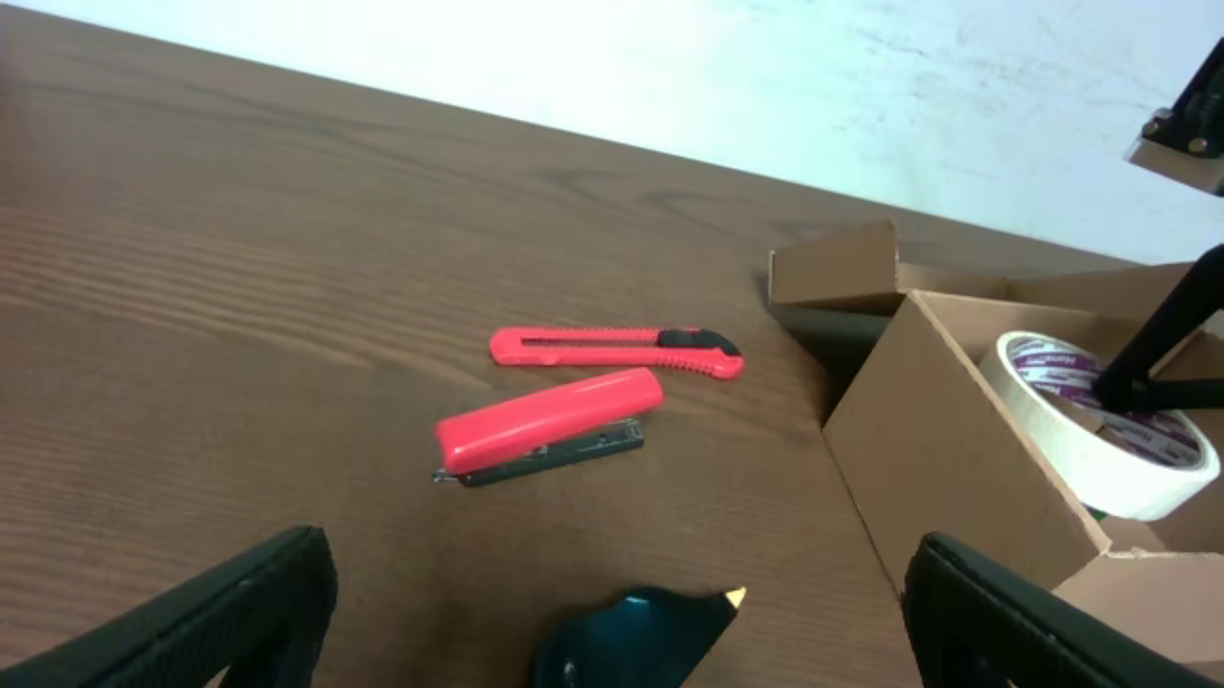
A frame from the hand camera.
Cutting a strip off one side of this photo to lose the white roll but keep the red stapler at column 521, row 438, which side should I cut, left or right?
Answer:
right
With y measured downward from the top of the image, whose center has the lower y number, the white roll or the red cutter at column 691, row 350?
Answer:
the red cutter
Does moving the white roll leftward, as the camera sees it, eat into the gap between it and the red cutter?
Answer:
yes
